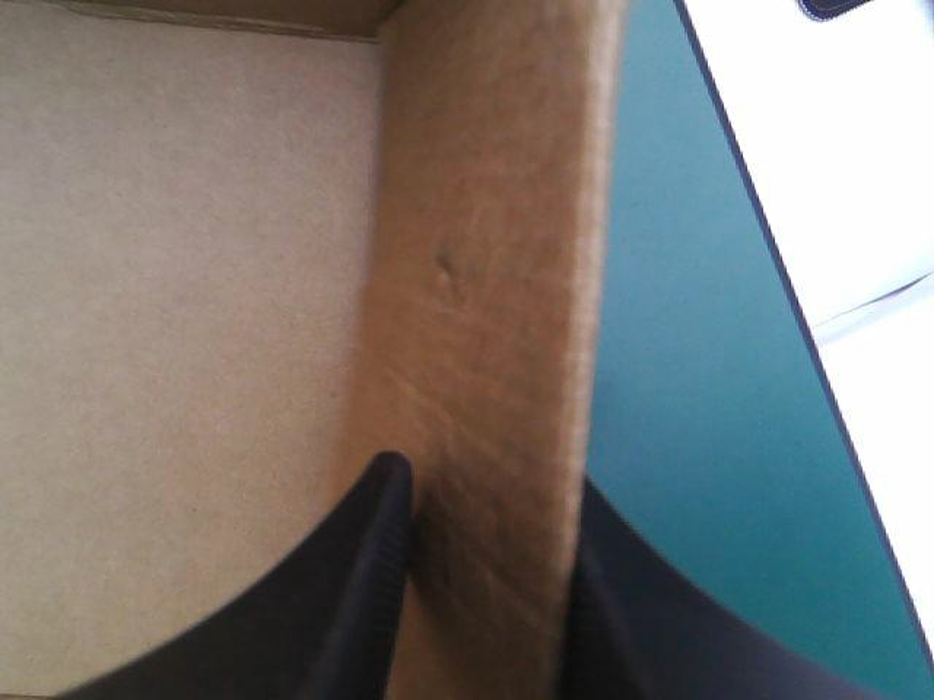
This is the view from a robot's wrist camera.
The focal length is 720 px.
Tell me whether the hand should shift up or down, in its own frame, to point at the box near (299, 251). Up.
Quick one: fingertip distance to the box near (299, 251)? 9.0 cm.
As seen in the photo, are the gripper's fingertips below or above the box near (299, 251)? Below.
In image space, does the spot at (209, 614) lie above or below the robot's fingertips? Below.
